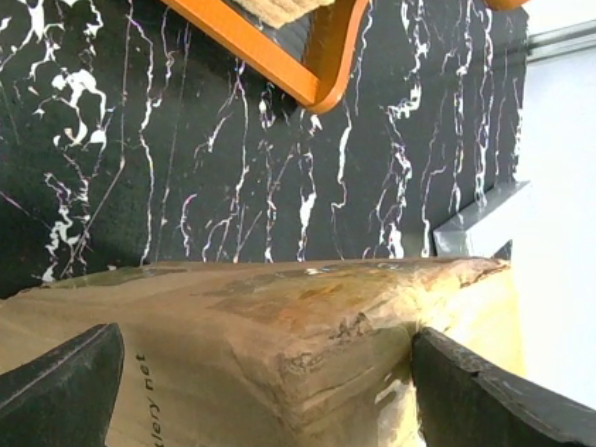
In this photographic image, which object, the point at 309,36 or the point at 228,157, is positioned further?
the point at 309,36

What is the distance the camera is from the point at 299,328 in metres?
0.12

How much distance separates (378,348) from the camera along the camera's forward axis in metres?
0.13

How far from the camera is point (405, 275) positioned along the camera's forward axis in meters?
0.15

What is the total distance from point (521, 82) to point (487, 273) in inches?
25.46

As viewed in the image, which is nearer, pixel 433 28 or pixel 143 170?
pixel 143 170

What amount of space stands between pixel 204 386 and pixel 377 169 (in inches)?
15.64

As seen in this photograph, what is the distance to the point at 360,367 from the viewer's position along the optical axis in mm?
121

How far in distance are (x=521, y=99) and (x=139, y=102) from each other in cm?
57.0

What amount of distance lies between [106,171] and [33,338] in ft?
0.43

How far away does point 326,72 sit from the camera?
1.334 ft

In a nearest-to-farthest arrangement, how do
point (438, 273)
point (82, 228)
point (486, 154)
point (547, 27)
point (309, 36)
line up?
point (438, 273), point (82, 228), point (309, 36), point (486, 154), point (547, 27)

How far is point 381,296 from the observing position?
135 mm

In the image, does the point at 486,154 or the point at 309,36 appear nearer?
the point at 309,36

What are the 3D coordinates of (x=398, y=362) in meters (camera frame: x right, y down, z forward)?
(0.024, 0.034, 0.133)

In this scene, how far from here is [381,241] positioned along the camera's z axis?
50.3 cm

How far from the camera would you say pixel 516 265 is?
73.8 cm

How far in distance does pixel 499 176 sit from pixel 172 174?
0.47 metres

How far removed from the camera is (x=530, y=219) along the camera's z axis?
2.515 ft

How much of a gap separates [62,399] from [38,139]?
21.2 centimetres

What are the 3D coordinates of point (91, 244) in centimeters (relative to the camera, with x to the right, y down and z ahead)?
(-11.4, 1.1, 30.0)

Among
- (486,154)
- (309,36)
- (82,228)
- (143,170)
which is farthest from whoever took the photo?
(486,154)

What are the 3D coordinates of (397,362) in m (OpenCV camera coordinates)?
(0.024, 0.034, 0.132)
